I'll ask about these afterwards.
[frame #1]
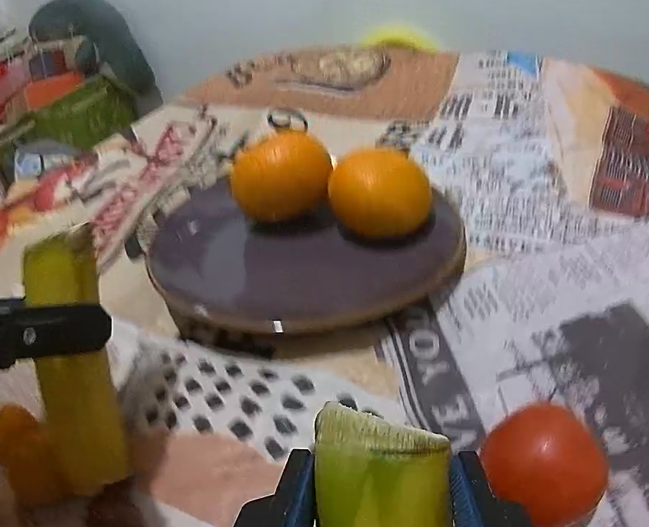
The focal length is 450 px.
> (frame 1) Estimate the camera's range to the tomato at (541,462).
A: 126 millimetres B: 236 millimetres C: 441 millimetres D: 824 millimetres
A
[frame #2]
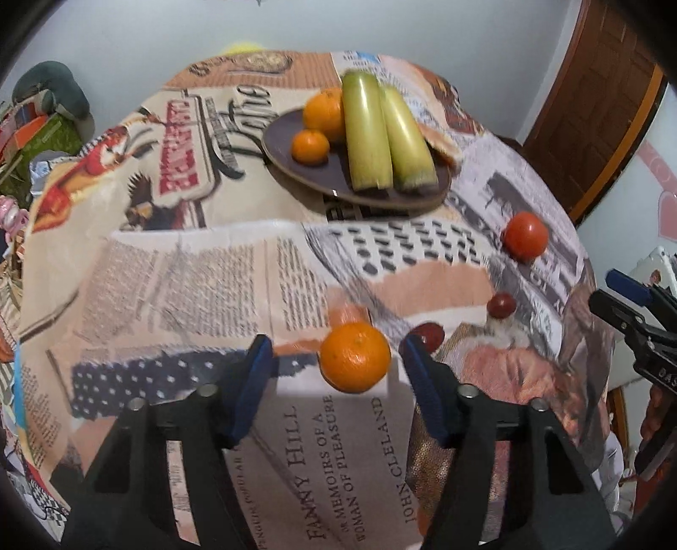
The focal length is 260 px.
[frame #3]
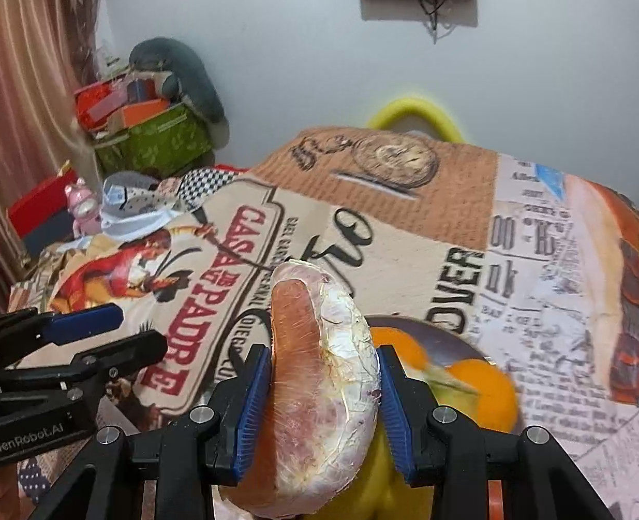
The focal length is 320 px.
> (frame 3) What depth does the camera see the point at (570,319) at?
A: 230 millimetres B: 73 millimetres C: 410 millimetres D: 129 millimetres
A
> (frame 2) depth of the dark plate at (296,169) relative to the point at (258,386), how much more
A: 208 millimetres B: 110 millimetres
B
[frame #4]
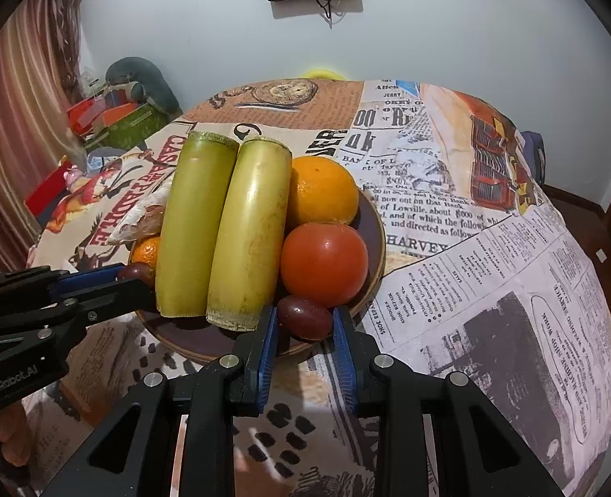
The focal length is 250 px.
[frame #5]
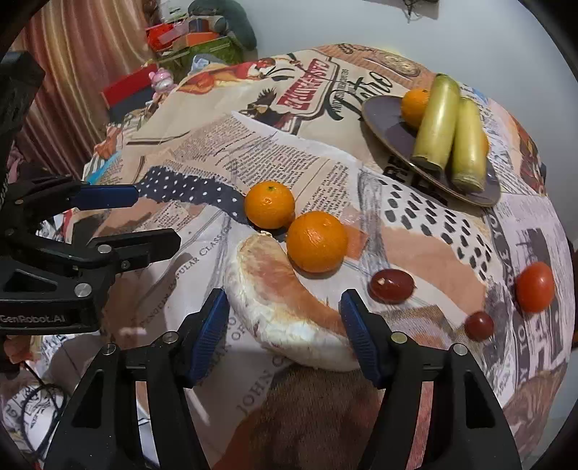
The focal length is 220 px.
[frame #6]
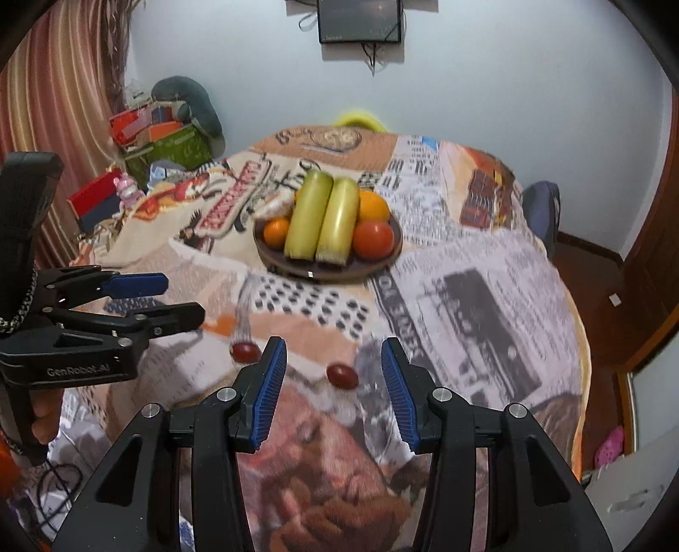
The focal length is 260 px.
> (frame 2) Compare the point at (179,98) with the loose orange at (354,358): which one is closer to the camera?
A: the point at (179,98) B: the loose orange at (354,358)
B
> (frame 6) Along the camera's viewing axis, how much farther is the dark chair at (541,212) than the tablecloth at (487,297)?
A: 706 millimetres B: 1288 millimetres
A
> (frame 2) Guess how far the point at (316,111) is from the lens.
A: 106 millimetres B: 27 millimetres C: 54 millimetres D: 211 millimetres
D
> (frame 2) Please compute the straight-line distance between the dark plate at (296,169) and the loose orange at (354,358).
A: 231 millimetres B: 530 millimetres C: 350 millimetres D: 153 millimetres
D
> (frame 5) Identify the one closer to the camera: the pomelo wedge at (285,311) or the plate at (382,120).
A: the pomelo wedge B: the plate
A
